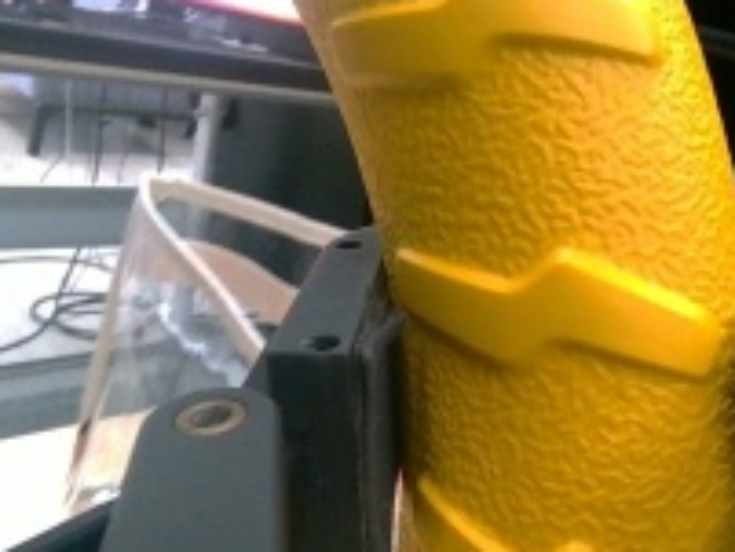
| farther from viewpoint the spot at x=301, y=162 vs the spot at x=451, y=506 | The spot at x=301, y=162. |
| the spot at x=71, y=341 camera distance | 205.3 cm. |
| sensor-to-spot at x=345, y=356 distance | 8.0 cm. |
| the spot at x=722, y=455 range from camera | 8.3 cm. |
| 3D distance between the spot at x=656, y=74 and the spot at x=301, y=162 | 206.2 cm. |
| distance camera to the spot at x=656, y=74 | 7.9 cm. |
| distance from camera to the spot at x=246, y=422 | 7.8 cm. |
